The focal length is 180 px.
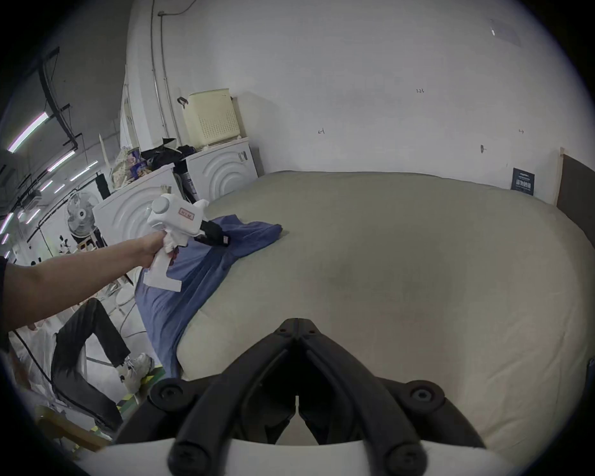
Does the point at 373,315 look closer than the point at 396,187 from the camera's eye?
Yes

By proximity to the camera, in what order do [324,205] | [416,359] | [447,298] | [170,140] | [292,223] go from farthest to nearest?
[170,140]
[324,205]
[292,223]
[447,298]
[416,359]

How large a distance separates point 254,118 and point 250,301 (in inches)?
59.15

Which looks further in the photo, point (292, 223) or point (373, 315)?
point (292, 223)

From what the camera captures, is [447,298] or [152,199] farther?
[152,199]

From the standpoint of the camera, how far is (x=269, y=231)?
498 millimetres

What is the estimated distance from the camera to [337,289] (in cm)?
31.4

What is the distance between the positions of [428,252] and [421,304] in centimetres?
14.7

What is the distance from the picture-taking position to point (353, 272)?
1.110 feet

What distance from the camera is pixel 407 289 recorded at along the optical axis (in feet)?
0.881

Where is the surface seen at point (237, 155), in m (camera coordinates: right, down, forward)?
(-0.456, -0.629, 1.246)

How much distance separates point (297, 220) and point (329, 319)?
37.2 centimetres

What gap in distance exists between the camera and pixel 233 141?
3.920ft

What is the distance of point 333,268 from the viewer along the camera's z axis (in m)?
0.359

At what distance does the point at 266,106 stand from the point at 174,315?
57.48 inches

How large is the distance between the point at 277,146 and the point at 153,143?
1.323 m

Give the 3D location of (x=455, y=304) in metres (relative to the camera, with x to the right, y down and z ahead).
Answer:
(0.259, 0.107, 0.210)

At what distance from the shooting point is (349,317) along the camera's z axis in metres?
0.258

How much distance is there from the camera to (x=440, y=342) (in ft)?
0.568

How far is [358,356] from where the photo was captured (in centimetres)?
19.7

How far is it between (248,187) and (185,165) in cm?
46.9

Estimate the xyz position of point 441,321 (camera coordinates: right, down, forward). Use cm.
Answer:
(21.7, 12.6, 19.7)

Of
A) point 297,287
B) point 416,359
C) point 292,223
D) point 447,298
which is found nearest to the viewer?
point 416,359
